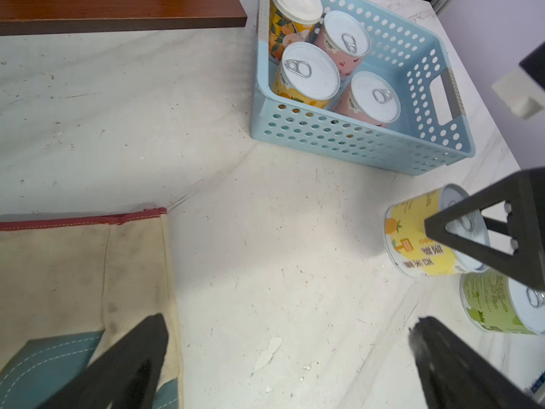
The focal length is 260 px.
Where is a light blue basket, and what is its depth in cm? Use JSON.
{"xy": [418, 144], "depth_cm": 31.0}
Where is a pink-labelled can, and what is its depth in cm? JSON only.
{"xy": [369, 103], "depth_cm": 32.1}
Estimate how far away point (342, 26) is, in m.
0.358
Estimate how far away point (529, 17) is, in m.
0.565
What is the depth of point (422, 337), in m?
0.092
